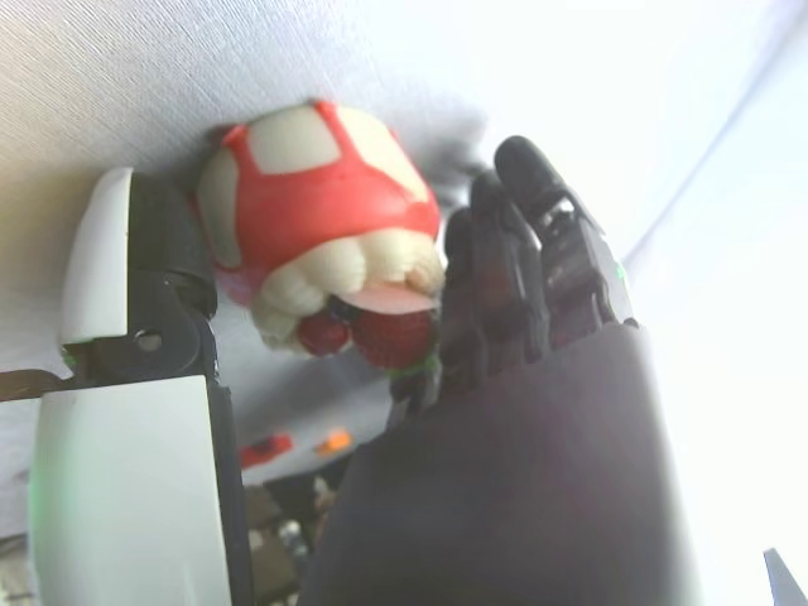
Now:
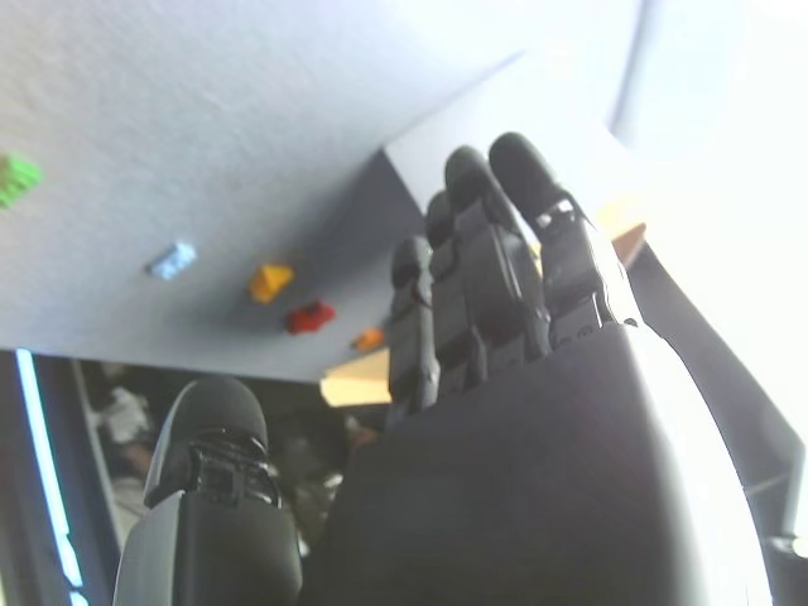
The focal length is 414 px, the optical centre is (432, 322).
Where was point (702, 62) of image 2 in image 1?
[761, 224]
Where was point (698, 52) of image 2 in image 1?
[758, 214]
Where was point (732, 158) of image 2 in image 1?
[776, 323]
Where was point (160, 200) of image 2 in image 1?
[29, 425]
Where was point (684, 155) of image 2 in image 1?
[717, 306]
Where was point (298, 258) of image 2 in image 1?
[246, 417]
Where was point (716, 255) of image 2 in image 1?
[736, 405]
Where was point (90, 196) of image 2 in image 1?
out of view
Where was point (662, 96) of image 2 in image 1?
[701, 244]
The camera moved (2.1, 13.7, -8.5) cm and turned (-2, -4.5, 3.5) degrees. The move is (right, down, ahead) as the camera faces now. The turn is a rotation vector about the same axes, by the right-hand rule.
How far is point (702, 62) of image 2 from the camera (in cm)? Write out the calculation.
Same point in image 1: (761, 224)
Lens distortion: small
Corrected for the turn = (761, 224) rotated by (2, 4.5, -3.5) degrees = (814, 179)
Parallax in y = 179 - 62 = 117 px
Pixels from centre = 179 - 322 = -143 px
Depth = (focal length × move down - pixels from centre × move ahead) / parallax = (414 × 13.7 - (-143) × (-8.5)) / 117 = (5671.8 - 1215.5) / 117 = 4456.3 / 117 = 38.1 cm
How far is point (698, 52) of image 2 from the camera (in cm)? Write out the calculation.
Same point in image 1: (758, 214)
Lens distortion: small
Corrected for the turn = (758, 214) rotated by (2, 4.5, -3.5) degrees = (810, 168)
Parallax in y = 168 - 52 = 116 px
Pixels from centre = 168 - 322 = -154 px
Depth = (focal length × move down - pixels from centre × move ahead) / parallax = (414 × 13.7 - (-154) × (-8.5)) / 116 = (5671.8 - 1309) / 116 = 4362.8 / 116 = 37.6 cm
